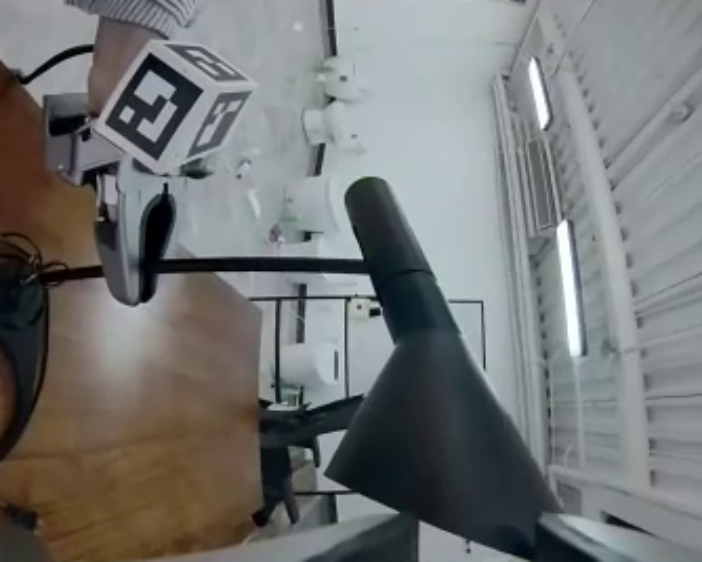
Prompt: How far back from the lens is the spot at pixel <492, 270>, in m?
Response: Seen from the camera, the spot at pixel <492, 270> lies at a depth of 3.58 metres.

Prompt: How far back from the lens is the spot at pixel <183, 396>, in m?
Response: Seen from the camera, the spot at pixel <183, 396> lies at a depth of 0.64 metres.

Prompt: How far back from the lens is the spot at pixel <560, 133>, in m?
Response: Seen from the camera, the spot at pixel <560, 133> lies at a depth of 3.06 metres.

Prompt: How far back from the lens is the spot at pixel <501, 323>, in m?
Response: Seen from the camera, the spot at pixel <501, 323> lies at a depth of 3.36 metres.

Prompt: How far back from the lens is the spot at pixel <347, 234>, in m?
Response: Seen from the camera, the spot at pixel <347, 234> lies at a depth of 3.94 metres.

